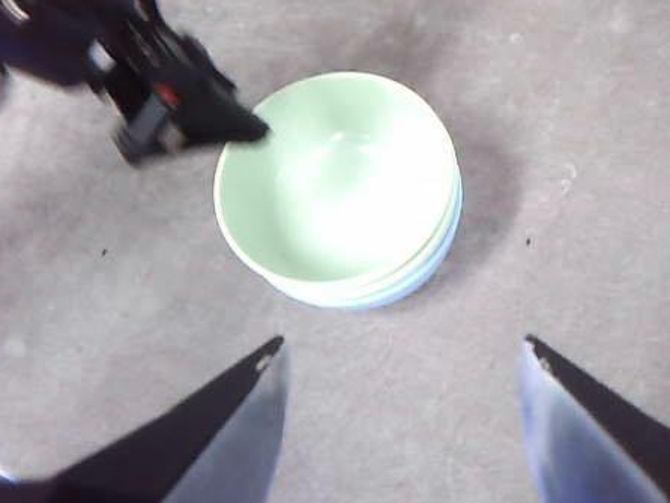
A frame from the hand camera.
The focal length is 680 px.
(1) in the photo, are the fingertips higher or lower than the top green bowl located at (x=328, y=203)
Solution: Lower.
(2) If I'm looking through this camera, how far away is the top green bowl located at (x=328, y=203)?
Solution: 44cm.
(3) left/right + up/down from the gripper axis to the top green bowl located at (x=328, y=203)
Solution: Left 5cm / down 8cm.
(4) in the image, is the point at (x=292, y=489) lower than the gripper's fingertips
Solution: Yes.
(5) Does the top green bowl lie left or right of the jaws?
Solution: Left.
